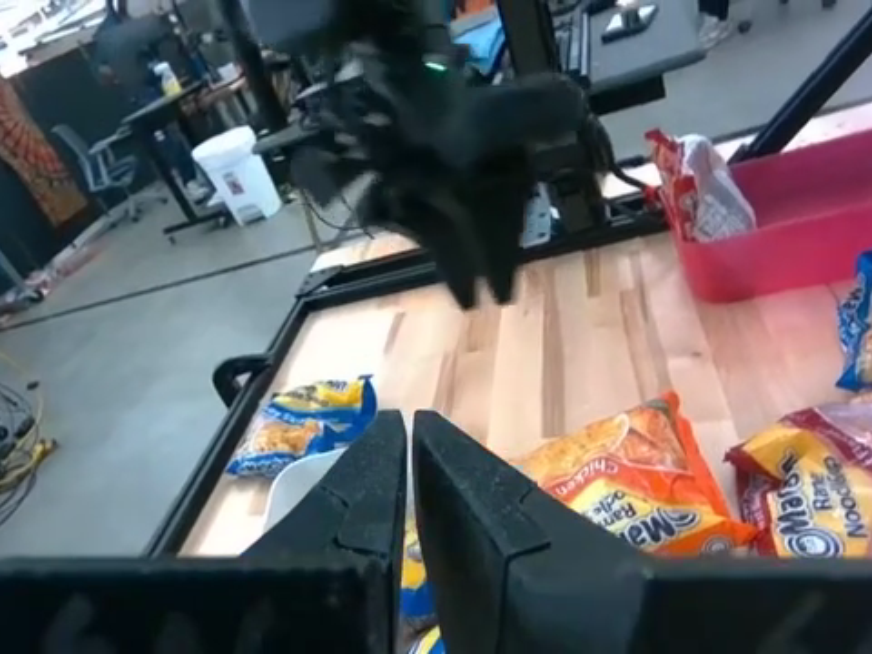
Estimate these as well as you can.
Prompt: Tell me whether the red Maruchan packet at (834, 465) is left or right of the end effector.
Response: right

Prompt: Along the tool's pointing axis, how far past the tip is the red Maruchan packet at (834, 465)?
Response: 7.3 in

